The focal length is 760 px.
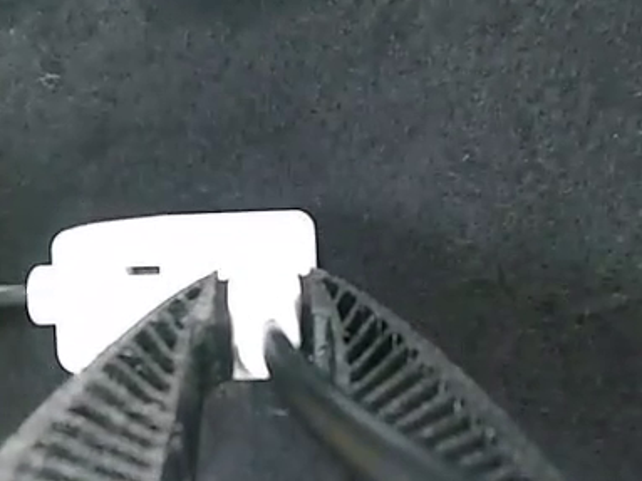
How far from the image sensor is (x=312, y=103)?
15.6cm

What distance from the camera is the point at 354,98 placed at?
0.509 ft

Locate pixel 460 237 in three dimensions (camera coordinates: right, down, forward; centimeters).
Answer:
(2.8, -0.1, 15.6)

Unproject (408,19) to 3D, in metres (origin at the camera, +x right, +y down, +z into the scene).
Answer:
(0.018, -0.045, 0.153)

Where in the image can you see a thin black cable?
(379,448)

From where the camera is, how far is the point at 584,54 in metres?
0.151

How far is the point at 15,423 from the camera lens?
0.540ft

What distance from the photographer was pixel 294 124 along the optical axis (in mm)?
156

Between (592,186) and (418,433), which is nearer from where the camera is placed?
(418,433)

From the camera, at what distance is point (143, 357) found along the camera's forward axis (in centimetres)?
10.7

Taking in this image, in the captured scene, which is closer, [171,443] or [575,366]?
[171,443]

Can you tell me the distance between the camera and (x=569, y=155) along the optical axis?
0.153m

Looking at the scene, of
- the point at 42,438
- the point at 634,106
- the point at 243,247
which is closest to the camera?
the point at 42,438

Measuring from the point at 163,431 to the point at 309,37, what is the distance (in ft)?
0.298

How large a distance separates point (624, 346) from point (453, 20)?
0.242ft

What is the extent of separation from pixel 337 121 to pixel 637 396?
0.082m

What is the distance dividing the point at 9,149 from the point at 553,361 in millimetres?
121

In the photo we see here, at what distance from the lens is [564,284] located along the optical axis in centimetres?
15.5
